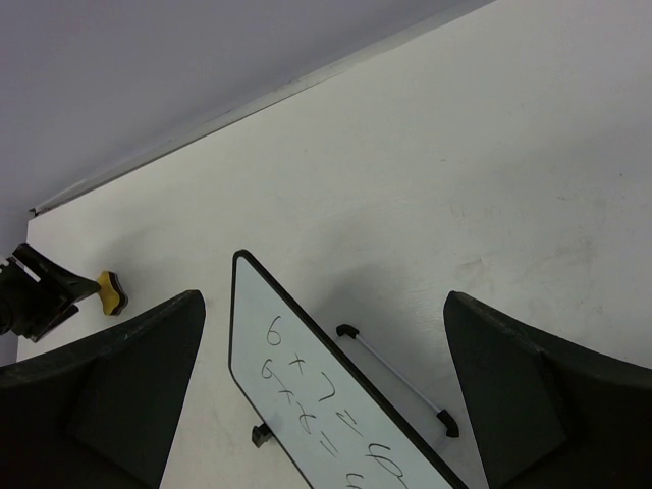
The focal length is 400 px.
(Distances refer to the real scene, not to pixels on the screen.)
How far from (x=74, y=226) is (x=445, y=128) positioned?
0.69 m

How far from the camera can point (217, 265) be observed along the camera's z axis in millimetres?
563

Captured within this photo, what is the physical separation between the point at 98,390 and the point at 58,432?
12 millimetres

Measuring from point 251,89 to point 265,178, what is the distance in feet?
0.51

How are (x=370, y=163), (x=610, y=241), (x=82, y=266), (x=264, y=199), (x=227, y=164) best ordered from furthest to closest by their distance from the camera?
(x=82, y=266) > (x=227, y=164) > (x=264, y=199) > (x=370, y=163) > (x=610, y=241)

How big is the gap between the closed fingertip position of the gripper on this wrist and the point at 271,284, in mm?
179

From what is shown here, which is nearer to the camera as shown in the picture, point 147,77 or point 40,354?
point 147,77

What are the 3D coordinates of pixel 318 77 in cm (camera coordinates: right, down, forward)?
(-0.8, -22.8, 55.3)

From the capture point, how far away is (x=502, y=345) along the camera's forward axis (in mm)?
98

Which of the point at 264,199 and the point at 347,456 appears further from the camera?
the point at 264,199

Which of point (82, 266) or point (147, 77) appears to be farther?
point (82, 266)

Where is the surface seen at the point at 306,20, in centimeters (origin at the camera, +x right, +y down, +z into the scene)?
(-2.2, -27.1, 48.5)

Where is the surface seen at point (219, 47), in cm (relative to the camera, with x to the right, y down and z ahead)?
(-13.5, -25.3, 51.5)

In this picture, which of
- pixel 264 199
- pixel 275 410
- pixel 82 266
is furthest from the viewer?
pixel 82 266

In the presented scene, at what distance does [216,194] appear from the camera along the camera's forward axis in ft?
1.95

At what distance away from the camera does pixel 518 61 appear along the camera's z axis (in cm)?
42.2

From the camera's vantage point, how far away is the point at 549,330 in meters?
0.36

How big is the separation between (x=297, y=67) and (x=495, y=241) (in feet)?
1.20

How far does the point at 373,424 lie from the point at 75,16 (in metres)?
0.51

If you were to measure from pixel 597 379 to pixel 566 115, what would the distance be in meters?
0.41

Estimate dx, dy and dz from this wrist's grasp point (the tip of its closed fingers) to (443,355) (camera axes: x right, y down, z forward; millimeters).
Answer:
(122, 93, 248)

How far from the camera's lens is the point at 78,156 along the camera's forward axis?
2.356 feet

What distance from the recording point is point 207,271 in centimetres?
56.9

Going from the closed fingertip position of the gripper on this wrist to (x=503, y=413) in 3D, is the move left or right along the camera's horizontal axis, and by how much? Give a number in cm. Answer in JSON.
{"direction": "right", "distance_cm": 4.7}

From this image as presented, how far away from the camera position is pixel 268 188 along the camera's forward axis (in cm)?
54.9

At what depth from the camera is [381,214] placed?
463mm

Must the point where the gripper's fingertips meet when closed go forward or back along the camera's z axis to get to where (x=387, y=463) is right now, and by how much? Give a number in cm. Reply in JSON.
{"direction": "forward", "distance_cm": 12.9}
